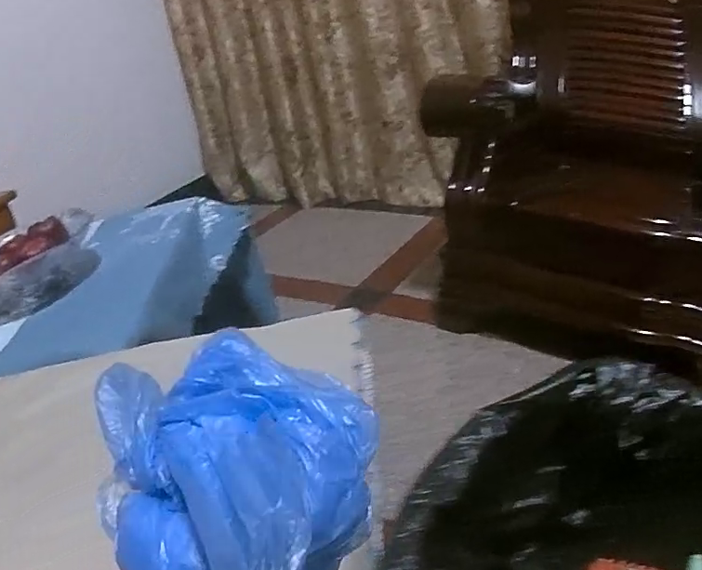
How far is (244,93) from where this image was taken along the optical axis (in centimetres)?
246.7

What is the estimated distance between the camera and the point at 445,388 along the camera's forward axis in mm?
1280

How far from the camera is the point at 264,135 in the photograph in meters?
2.527

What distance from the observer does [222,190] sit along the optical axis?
2772mm

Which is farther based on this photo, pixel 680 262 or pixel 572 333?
pixel 572 333

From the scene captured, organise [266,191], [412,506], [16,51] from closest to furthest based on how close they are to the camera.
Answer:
1. [412,506]
2. [16,51]
3. [266,191]

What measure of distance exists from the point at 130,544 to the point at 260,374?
53mm

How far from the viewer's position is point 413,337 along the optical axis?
1.487 meters

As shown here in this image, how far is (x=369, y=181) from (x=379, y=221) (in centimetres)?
24.1

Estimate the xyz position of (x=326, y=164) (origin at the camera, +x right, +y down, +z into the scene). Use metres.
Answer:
(-0.090, -0.526, 2.447)

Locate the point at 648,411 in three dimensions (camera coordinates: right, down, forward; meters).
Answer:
(0.228, 0.079, 0.383)

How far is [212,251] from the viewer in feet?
3.511

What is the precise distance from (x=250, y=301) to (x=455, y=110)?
2.070 feet

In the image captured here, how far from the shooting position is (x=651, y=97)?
4.805 ft

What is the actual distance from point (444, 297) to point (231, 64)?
1.591 meters

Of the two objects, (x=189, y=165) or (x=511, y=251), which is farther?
(x=189, y=165)

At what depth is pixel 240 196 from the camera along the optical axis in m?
2.745

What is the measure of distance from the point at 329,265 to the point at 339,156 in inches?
26.26

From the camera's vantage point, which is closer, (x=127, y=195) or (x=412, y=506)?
(x=412, y=506)

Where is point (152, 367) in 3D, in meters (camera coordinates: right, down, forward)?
(-0.207, 0.083, 0.571)

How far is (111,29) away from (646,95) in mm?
2053

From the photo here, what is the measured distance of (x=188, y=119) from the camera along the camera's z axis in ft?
8.651

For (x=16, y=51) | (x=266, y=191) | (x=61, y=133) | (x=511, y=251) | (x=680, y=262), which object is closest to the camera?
(x=680, y=262)
